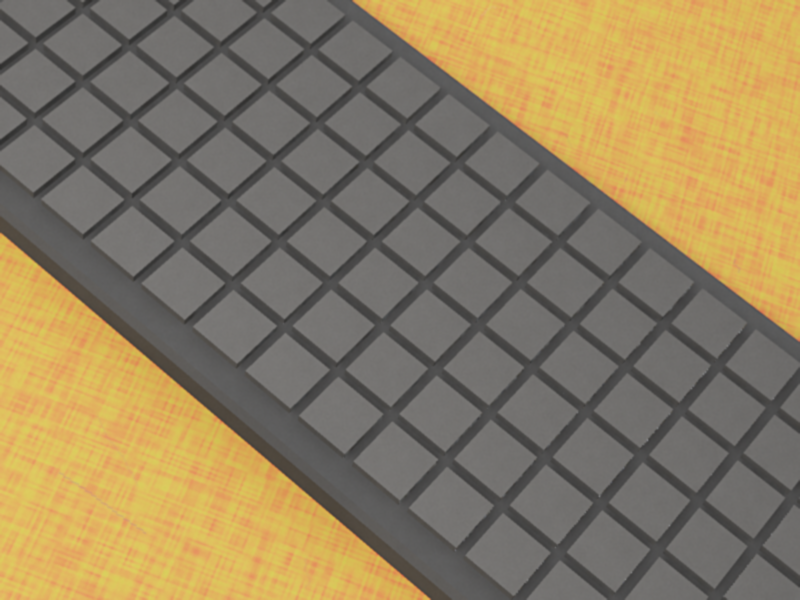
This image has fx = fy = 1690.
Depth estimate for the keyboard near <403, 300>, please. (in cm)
46.9 centimeters
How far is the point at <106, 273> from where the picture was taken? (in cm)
45.9 centimeters
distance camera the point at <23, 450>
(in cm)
44.5 centimeters
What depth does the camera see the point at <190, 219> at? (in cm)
46.8 centimeters
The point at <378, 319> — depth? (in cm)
46.4 centimeters
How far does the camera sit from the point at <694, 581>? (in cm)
44.1 centimeters
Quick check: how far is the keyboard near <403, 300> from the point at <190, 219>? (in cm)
6.3 centimeters
